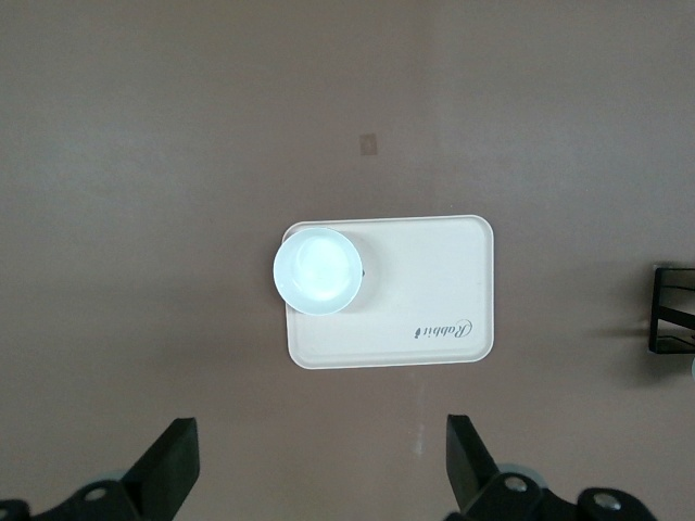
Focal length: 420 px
Prompt: Can you tell how far point (595, 114) is from the camera? Report lengths in cm. Answer in JSON.
Response: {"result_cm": 59.6}

Prompt: What's the distance to point (376, 83) from the camera position? Report lengths in cm. Answer in JSON.
Response: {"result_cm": 58.9}

Prompt: What distance is there between point (589, 39) and point (376, 83)? Report lengths in cm. Answer in JSON.
Response: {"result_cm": 30.4}

Prompt: Point (475, 220) and point (655, 64): distance? Report lengths in cm. Answer in JSON.
Response: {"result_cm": 33.2}

Prompt: How much distance separates the camera from point (104, 86)? Report lengths in cm. Answer in JSON.
Response: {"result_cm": 58.6}

